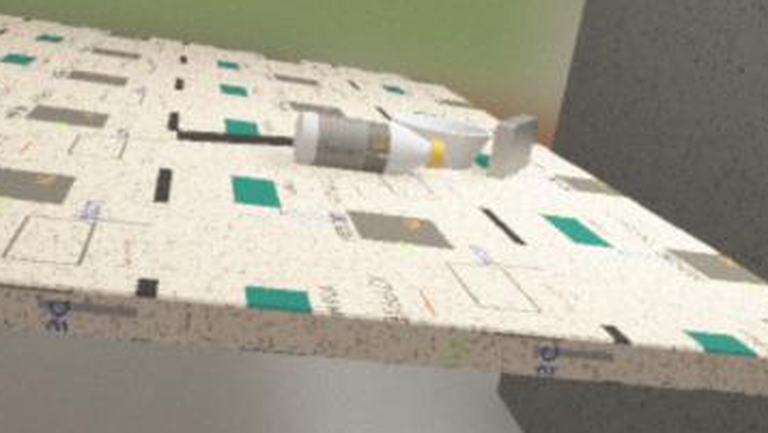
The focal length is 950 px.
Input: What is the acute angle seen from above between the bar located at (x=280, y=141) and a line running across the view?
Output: 32°.
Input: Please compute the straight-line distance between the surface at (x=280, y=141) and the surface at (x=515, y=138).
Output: 26.1 centimeters.
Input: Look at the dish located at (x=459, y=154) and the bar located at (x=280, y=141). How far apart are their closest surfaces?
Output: 10.4 centimeters.
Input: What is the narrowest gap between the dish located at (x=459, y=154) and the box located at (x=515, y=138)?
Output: 0.8 centimeters.
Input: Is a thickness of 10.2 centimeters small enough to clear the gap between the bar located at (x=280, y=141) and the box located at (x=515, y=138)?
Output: Yes.
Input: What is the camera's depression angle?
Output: 14°.
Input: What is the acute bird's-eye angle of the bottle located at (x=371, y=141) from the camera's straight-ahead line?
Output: 75°.
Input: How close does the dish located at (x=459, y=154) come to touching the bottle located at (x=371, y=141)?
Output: 4.2 centimeters.
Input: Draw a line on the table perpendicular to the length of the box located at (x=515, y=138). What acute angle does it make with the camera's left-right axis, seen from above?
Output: 19°.
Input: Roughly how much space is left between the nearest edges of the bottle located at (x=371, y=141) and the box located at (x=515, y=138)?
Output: 8.5 centimeters.
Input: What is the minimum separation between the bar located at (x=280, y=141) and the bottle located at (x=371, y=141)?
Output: 5.3 centimeters.
